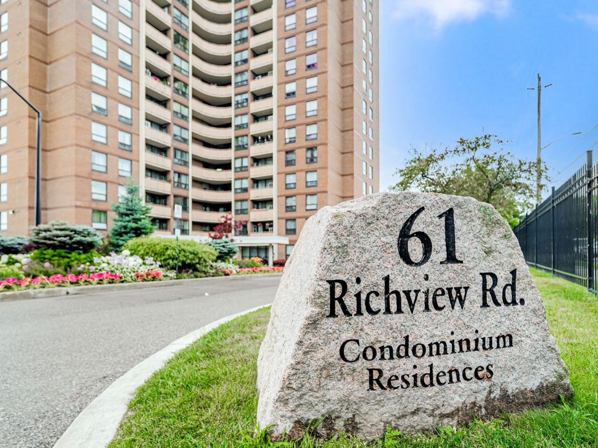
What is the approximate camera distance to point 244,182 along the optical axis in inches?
1643

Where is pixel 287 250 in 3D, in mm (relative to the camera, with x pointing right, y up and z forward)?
(-1144, -2703, 37519)

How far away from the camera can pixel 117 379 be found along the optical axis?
388cm

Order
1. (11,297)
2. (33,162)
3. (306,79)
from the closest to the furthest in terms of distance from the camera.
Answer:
1. (11,297)
2. (33,162)
3. (306,79)

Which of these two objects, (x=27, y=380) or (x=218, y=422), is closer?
(x=218, y=422)

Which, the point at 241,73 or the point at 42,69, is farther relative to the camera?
the point at 241,73

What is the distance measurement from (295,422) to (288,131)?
3783 cm

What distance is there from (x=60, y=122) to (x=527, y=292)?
111 ft

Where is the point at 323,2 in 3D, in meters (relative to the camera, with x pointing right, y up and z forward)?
(2.35, 21.60, 36.16)

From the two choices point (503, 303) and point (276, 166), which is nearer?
point (503, 303)

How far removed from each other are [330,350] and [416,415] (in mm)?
721

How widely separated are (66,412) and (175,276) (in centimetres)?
1182

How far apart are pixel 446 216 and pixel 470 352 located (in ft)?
3.05

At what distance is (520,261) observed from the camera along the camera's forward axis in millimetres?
2676

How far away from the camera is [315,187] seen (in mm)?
36700

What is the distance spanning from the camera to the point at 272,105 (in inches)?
1568

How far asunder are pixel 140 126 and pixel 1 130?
34.6ft

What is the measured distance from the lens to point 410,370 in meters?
2.37

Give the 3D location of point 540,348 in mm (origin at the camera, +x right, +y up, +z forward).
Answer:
(1686, -873, 2577)

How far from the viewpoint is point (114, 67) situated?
101ft

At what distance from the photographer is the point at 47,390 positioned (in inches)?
142

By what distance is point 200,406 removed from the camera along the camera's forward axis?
2.73 m

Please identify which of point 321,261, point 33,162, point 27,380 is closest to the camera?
point 321,261
